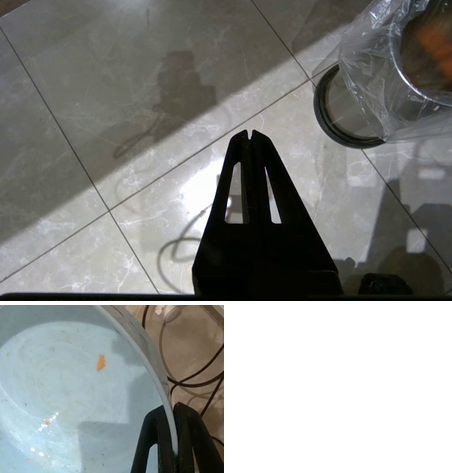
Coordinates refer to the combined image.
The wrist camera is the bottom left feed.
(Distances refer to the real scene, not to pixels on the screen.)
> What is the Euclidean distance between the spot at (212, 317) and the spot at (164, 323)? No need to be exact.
4 inches.
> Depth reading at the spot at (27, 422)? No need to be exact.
7 inches.
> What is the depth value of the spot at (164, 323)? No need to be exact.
29 inches.
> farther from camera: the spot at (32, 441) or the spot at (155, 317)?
The spot at (155, 317).
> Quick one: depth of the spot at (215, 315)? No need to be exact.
28 inches.
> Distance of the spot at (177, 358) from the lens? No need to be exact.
28 inches.
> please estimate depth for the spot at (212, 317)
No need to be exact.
28 inches.
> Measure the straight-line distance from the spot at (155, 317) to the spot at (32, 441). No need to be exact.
23 inches.
